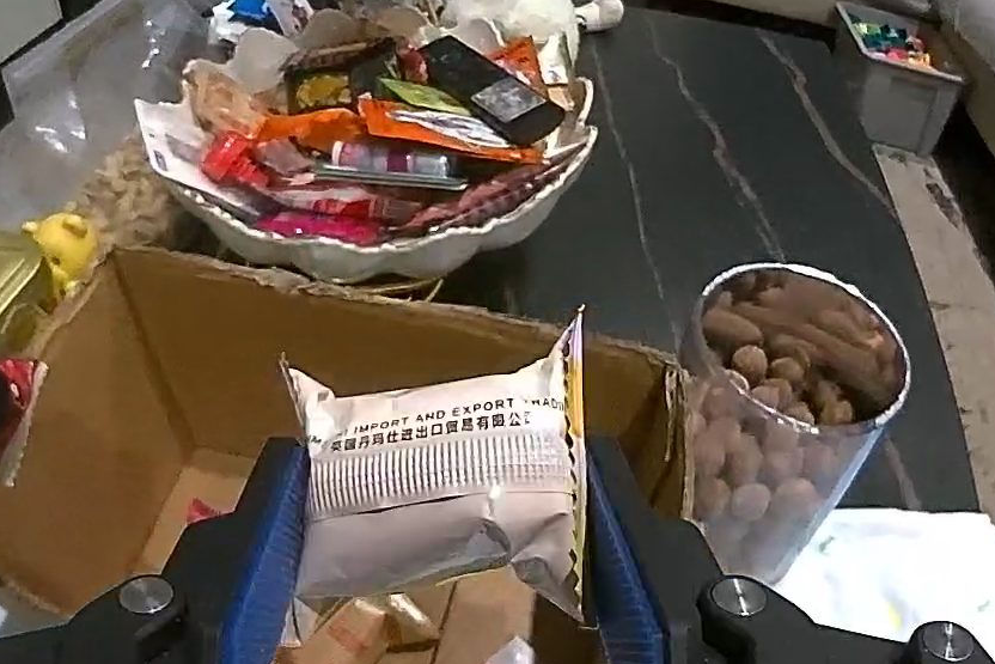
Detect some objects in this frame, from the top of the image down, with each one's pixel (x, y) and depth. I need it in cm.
gray storage bin: [904, 107]; 130.6 cm
yellow toy figurine: [67, 242]; 41.3 cm
clear jar of nuts: [798, 377]; 31.1 cm

